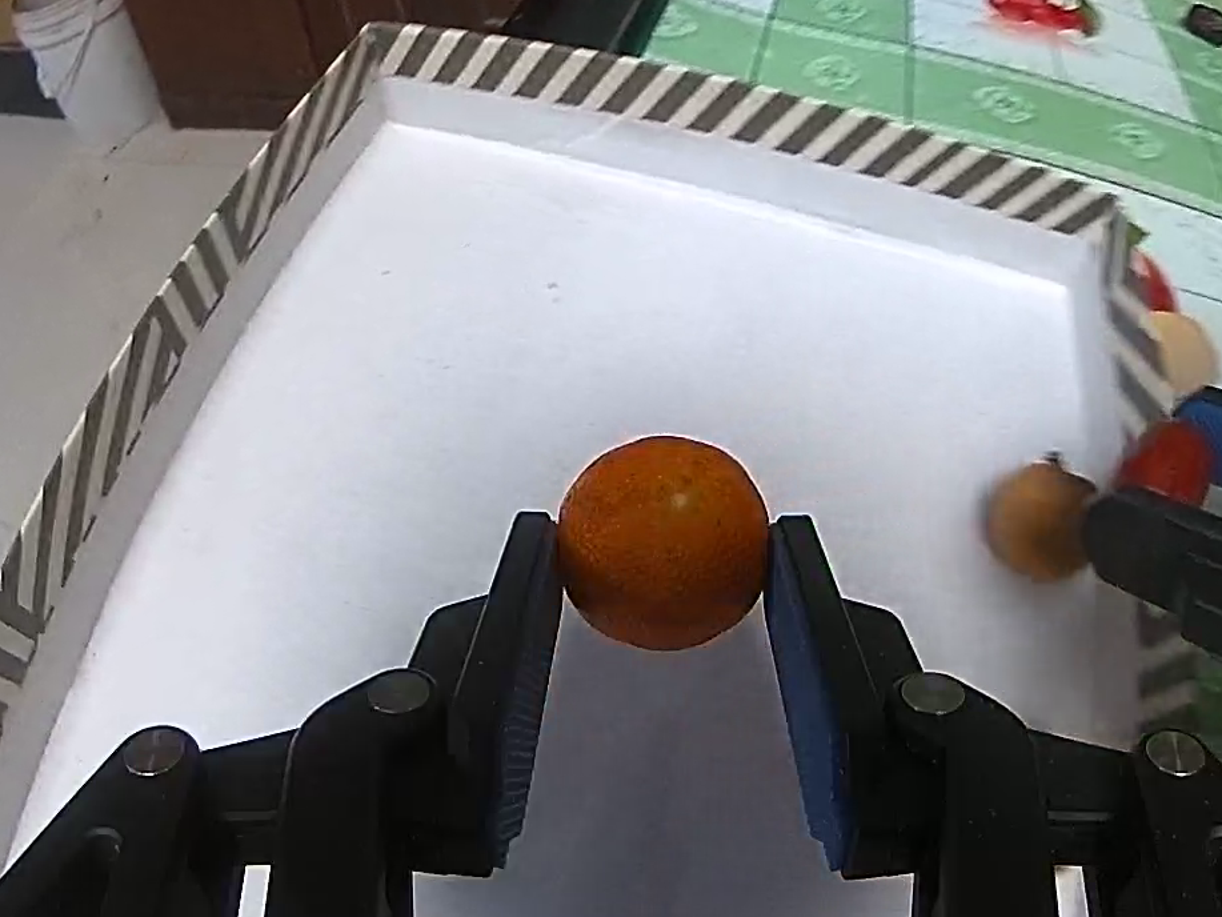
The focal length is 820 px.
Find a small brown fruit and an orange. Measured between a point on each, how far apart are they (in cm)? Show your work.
Small brown fruit: at (1036, 512), depth ≈ 16.3 cm
Orange: at (665, 531), depth ≈ 11.0 cm
Difference across the image ≈ 8.2 cm
Depth difference = 16.3 - 11.0 = 5.3 cm
Distance = sqrt(difference across the image^2 + depth difference^2) = sqrt(8.2^2 + 5.3^2) = 9.8 cm
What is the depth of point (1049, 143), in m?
0.27
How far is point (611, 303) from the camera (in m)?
0.21
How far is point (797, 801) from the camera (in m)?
0.14
